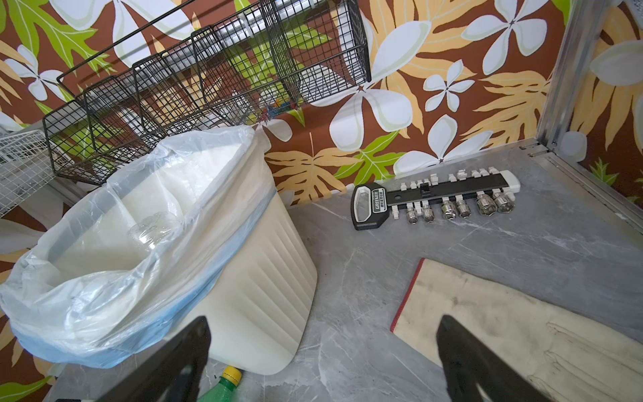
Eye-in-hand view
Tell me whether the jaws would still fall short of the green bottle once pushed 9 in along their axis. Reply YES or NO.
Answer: NO.
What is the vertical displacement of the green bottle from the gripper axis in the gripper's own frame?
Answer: Moving 12.0 in down aligns it.
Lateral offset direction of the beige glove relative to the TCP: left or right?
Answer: right
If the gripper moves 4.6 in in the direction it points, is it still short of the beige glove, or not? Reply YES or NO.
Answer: NO.
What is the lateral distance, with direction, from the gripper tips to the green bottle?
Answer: From here, 5.4 in to the left.
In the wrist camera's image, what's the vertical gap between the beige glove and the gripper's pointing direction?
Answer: A correction of 6.7 in down.
